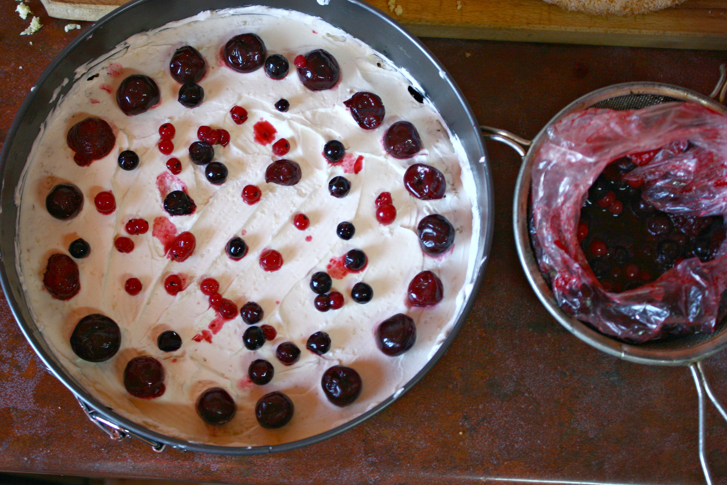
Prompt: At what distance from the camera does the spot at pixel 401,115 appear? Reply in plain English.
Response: It's roughly 13.6 in from the lens.

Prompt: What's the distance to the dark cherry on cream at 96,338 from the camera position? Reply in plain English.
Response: I'd say 12.5 in.

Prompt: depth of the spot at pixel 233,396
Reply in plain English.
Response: Roughly 13.0 in from the viewpoint.

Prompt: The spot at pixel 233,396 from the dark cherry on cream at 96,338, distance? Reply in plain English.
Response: I get 3.0 in.

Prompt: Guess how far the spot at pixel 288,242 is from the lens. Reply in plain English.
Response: Roughly 13.4 in.

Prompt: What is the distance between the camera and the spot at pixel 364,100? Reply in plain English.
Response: Roughly 13.2 in from the viewpoint.

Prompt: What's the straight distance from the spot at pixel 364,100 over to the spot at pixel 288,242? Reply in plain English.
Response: It comes to 3.4 in.

